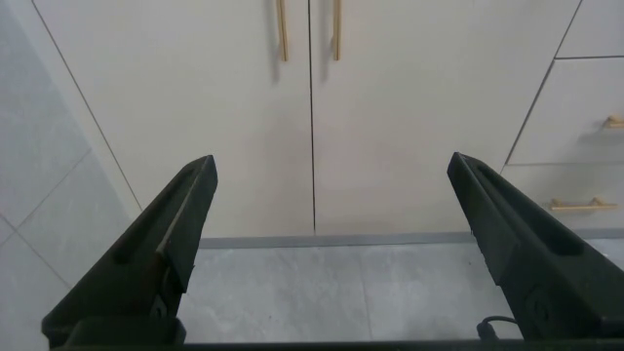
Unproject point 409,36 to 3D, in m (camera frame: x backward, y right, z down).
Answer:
(-0.498, 0.156, -0.228)

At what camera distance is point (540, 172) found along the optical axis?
682 mm

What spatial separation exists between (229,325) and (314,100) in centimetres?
54.9

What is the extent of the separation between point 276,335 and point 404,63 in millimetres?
628

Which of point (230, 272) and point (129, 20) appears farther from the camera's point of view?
point (230, 272)

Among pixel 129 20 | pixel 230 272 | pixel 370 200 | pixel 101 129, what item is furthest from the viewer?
pixel 230 272

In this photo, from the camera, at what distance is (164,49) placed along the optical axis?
50.6cm

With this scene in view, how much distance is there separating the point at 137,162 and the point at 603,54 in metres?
0.862

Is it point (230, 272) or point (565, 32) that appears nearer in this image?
point (565, 32)

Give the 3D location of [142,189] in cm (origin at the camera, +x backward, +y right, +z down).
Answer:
(-69.5, -36.7, 1.8)

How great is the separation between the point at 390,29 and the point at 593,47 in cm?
33.8

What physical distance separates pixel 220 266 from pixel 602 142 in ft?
2.994

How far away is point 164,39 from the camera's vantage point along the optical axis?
1.630ft

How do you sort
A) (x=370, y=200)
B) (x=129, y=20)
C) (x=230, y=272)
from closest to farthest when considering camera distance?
(x=129, y=20) < (x=370, y=200) < (x=230, y=272)

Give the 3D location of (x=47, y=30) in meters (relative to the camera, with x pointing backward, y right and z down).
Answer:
(-0.488, -0.406, -0.233)

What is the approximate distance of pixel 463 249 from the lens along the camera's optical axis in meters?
0.896

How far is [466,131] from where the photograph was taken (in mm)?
614

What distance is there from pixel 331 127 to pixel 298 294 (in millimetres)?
439

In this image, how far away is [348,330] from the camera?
28.93 inches

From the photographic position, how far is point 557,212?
2.479 ft

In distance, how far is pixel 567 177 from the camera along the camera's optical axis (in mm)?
692

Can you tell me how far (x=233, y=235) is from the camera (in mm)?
792

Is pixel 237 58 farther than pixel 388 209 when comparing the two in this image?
No
